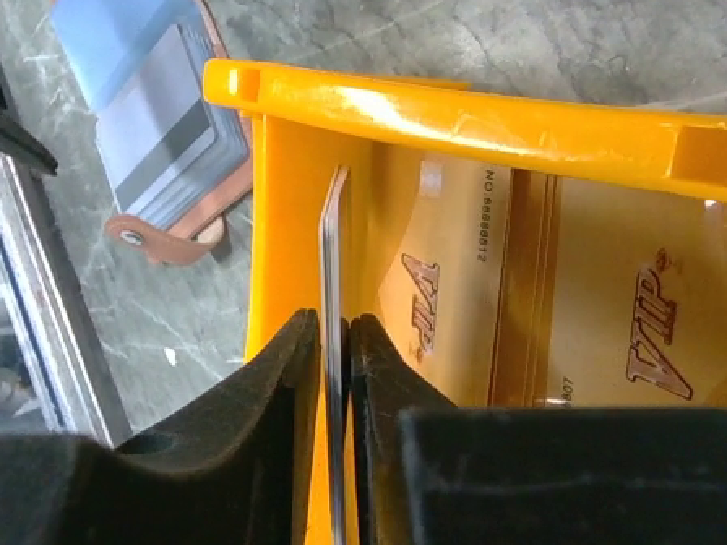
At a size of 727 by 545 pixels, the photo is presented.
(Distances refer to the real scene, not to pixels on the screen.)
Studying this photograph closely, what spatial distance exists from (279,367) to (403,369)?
0.021 m

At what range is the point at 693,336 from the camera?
0.467 feet

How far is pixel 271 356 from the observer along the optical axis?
0.379 feet

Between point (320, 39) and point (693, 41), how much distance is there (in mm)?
122

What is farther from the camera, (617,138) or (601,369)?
(601,369)

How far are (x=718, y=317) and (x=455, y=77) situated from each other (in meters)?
0.097

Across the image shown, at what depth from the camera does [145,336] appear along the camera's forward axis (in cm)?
34.3

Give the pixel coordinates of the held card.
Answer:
(333, 236)

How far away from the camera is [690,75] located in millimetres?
146

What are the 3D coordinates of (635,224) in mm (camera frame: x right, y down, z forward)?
(63, -11, 147)

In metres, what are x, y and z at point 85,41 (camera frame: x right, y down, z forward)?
(-0.135, -0.112, 0.303)

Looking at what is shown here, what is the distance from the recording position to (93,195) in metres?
0.356

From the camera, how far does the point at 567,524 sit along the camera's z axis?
3.1 cm

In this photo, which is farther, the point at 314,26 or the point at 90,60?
the point at 90,60

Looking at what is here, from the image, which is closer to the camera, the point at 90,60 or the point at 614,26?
the point at 614,26

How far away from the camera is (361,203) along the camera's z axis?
7.84 inches

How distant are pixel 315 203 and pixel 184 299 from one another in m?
0.148

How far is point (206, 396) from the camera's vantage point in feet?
0.315
